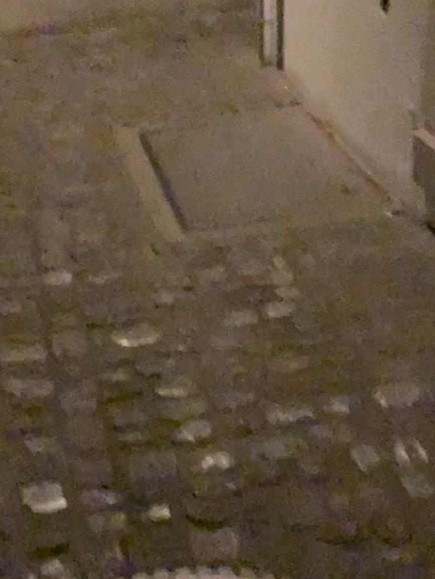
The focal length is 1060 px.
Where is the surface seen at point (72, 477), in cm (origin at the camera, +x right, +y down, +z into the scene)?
(-29, 37, 209)

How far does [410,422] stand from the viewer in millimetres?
2186

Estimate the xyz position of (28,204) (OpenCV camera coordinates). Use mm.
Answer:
(-591, -265, 3290)

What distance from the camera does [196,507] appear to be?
2003 millimetres

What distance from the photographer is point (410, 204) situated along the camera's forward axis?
3.11 metres

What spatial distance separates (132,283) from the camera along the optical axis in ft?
9.17

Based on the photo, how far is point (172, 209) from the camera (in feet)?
10.5

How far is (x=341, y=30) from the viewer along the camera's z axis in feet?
11.7

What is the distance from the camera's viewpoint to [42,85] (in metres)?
4.41

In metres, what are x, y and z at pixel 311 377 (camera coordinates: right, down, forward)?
(0.21, 0.20, 2.36)

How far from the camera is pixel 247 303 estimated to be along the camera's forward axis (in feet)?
8.77

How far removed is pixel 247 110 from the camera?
3974 mm
